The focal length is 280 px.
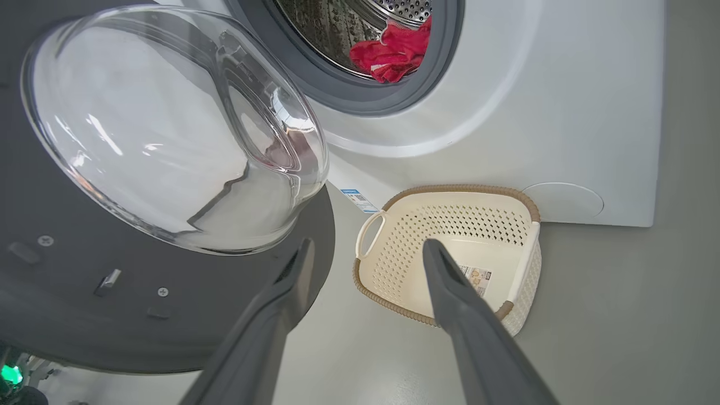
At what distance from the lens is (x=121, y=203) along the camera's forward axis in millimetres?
211

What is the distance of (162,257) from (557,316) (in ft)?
1.685

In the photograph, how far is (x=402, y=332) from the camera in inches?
23.31

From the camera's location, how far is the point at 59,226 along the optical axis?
0.562 feet

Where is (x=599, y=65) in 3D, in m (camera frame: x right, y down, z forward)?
(0.211, -0.142, 0.235)

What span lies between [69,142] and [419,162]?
423 millimetres

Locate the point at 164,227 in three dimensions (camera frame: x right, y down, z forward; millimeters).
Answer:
(-163, 1, 229)

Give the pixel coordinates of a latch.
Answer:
[107, 282]

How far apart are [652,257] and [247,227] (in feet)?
1.763

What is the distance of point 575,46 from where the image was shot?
9.16 inches

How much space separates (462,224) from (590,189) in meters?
0.218

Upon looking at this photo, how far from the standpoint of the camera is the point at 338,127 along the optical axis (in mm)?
506

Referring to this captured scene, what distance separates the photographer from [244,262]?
0.278m

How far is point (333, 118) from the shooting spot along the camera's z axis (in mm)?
489

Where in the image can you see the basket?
[450,247]

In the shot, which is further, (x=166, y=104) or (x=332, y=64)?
(x=332, y=64)

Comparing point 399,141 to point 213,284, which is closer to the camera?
point 213,284

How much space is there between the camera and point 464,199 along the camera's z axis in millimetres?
479

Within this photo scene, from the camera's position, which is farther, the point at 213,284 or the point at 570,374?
the point at 570,374
